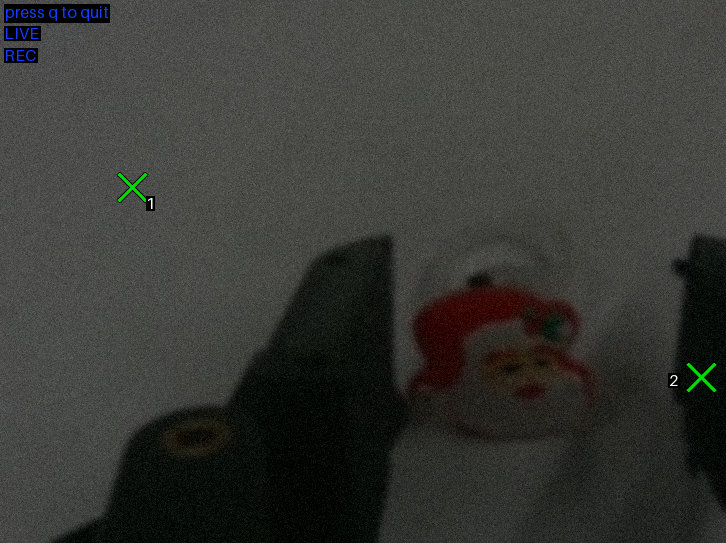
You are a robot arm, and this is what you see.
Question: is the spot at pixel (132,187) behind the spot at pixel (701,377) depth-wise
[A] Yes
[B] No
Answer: A

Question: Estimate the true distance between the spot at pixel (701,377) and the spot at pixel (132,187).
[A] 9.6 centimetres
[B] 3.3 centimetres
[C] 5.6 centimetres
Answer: A

